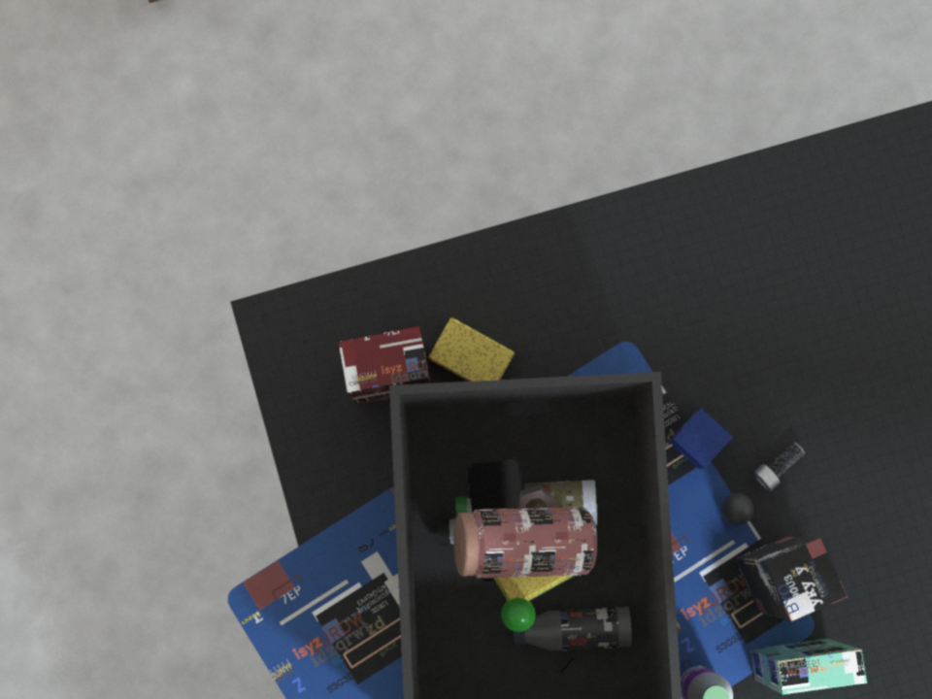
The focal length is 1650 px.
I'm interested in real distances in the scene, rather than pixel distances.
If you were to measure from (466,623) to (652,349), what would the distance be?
0.408 metres

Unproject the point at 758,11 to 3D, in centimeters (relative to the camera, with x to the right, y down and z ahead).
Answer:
(52.7, -60.9, 296.2)

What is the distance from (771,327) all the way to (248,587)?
0.721 metres

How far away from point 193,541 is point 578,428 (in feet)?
3.473

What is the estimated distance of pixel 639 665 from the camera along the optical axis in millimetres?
1998

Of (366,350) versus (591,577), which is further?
(591,577)

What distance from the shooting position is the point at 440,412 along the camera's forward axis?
203.1cm

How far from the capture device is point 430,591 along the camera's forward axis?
2.008 m

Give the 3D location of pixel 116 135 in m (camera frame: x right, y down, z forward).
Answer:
(-0.623, -0.382, 2.938)

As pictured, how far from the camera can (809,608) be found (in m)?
1.802

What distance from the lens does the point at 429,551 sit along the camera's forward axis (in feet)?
6.604

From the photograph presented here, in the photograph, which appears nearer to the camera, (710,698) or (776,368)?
(710,698)

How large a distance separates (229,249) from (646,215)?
3.509 feet

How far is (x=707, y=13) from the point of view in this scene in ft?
9.718

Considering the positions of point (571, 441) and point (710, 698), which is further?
point (571, 441)

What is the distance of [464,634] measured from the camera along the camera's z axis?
78.83 inches

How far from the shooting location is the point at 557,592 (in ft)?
6.587
